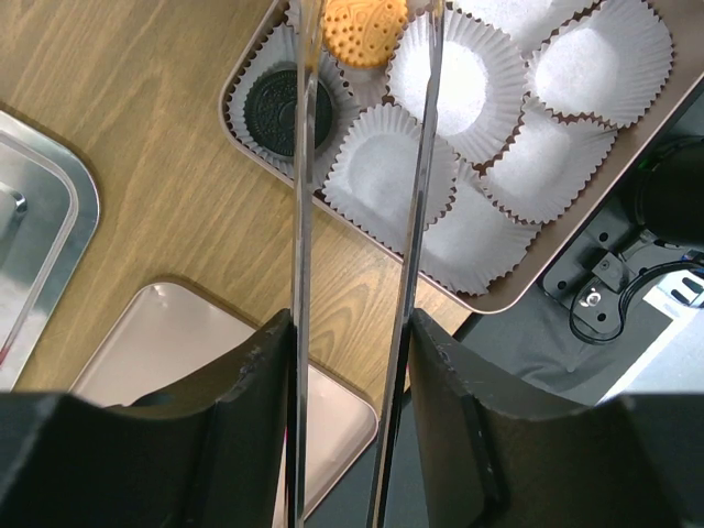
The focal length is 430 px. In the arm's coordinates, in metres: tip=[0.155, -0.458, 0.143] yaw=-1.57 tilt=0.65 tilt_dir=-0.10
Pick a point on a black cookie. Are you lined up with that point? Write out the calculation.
Black cookie: pixel (281, 110)
Where the gripper would land if it went straight down: (336, 248)
Error right in the picture ~ -0.030 m
Error up in the picture ~ 0.081 m
Picture right, in the arm's axes = (cos(yaw), sin(yaw)) = (cos(-1.57), sin(-1.57)) = (0.001, -1.000)
Picture up, in the arm's axes = (-sin(yaw), cos(yaw)) = (1.000, 0.001)
Move = error right * picture right + error up * picture up = -0.030 * (0.001, -1.000) + 0.081 * (1.000, 0.001) = (0.081, 0.030) m
Target = tip + move = (0.155, -0.458) + (0.081, 0.030) = (0.236, -0.428) m
Length of the move = sqrt(0.081**2 + 0.030**2) = 0.086 m
Lined up (within 0.02 m)? 0.086 >= 0.02, so no
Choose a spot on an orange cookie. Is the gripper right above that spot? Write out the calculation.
Orange cookie: pixel (363, 26)
Where the gripper would land if it went straight down: (336, 248)
Error right in the picture ~ 0.015 m
Error up in the picture ~ 0.124 m
Picture right, in the arm's axes = (cos(yaw), sin(yaw)) = (cos(-1.57), sin(-1.57)) = (0.001, -1.000)
Picture up, in the arm's axes = (-sin(yaw), cos(yaw)) = (1.000, 0.001)
Move = error right * picture right + error up * picture up = 0.015 * (0.001, -1.000) + 0.124 * (1.000, 0.001) = (0.124, -0.015) m
Target = tip + move = (0.155, -0.458) + (0.124, -0.015) = (0.279, -0.473) m
Length of the move = sqrt(0.124**2 + (-0.015)**2) = 0.125 m
Lined up (within 0.02 m)? 0.125 >= 0.02, so no
